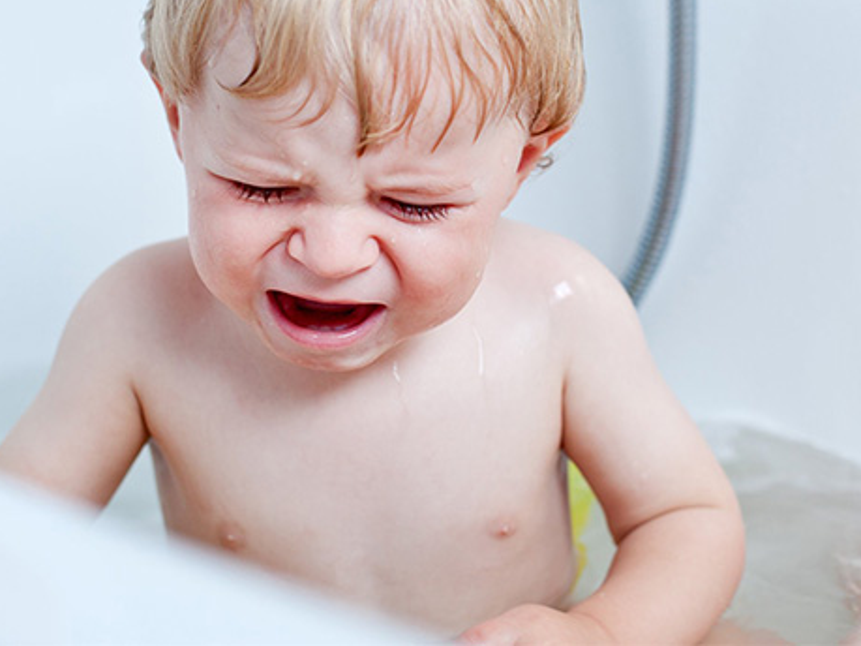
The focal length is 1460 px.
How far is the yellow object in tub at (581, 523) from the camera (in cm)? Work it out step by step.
Edge pixels: (568, 462), (577, 584)
Actual span ≈ 8.1 cm
Span in pixels = √((577 - 568)² + (584 - 462)²) = 122 px
Depth = focal length × actual span / span in pixels = 1460 × 8.1 / 122 = 96.9 cm
